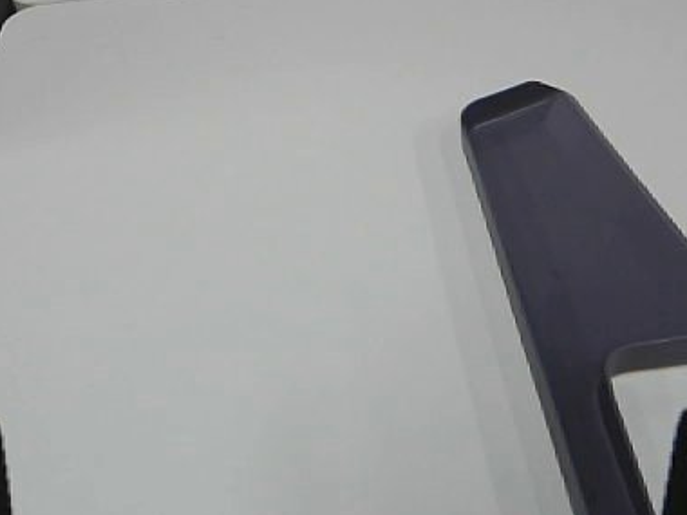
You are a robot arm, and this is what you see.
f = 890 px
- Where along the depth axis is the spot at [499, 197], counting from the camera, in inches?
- 20.7 in
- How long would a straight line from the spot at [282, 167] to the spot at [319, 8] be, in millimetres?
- 187 mm
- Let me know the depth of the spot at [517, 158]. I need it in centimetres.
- 54.9 cm
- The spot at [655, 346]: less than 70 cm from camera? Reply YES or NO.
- YES
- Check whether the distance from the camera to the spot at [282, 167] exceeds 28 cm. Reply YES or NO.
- YES
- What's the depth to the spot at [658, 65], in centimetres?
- 60.8 cm
